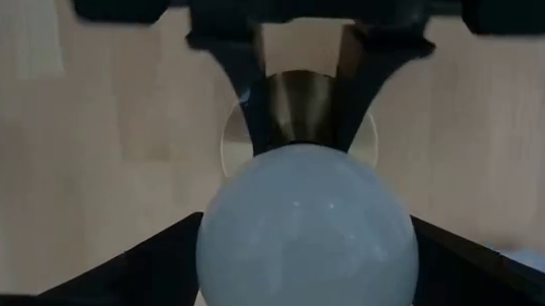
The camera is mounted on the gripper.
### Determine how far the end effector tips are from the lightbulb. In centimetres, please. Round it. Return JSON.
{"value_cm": 3}

